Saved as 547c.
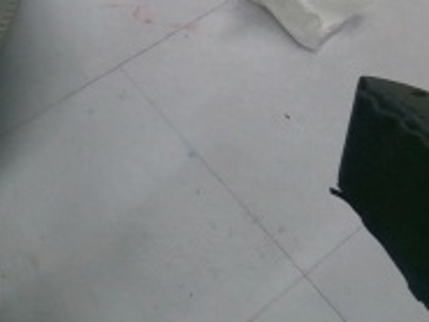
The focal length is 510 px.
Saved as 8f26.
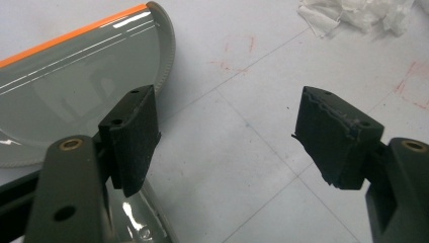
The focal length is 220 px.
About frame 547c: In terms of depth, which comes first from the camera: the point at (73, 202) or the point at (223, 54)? The point at (73, 202)
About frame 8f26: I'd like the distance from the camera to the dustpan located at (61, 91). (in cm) 18.7 centimeters
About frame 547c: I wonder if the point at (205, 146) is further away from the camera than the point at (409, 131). Yes
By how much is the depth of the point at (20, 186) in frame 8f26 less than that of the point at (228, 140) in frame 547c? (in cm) 10.3 centimeters
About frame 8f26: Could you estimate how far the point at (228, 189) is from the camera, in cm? 14.7 centimeters
